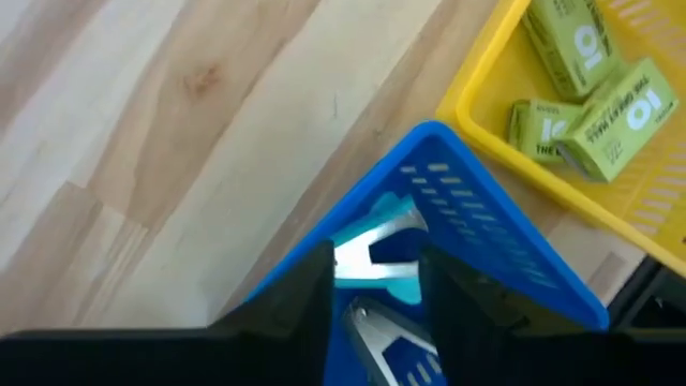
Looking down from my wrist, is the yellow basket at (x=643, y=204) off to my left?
Nope.
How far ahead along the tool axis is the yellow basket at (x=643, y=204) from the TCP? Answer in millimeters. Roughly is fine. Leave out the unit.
80
